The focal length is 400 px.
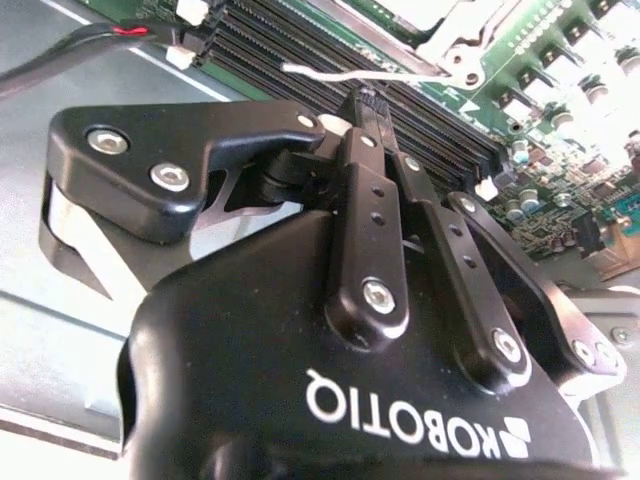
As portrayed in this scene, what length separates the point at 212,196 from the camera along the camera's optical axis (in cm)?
9.7

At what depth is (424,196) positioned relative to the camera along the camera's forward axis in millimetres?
103

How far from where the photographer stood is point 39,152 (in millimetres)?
127

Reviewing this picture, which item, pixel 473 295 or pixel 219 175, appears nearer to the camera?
pixel 473 295

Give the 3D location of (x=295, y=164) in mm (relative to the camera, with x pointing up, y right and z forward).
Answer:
(19, -6, 102)

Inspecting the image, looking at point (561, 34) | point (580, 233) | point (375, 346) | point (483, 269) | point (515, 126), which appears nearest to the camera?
point (375, 346)

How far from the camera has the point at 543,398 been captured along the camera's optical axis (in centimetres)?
6.9

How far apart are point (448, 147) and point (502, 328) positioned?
130mm

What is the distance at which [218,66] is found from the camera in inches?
6.83

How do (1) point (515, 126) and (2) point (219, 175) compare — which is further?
(1) point (515, 126)

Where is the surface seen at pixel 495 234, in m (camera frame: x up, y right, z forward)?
(0.001, 0.046, 0.103)

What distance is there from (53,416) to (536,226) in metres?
0.224

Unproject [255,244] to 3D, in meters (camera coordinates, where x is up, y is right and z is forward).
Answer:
(-0.001, -0.011, 0.069)

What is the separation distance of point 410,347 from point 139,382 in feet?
0.133

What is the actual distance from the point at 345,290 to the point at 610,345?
0.068 m

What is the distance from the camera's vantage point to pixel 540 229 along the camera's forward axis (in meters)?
0.217

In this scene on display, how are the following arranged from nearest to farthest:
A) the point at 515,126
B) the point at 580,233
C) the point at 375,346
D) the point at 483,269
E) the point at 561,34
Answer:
the point at 375,346 < the point at 483,269 < the point at 561,34 < the point at 515,126 < the point at 580,233

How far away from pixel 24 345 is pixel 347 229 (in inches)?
3.44

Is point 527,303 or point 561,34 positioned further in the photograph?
point 561,34

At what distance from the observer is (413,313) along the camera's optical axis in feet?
0.236

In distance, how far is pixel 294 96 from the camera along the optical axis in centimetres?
17.8

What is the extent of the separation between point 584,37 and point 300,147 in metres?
0.112

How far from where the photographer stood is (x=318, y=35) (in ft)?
0.512
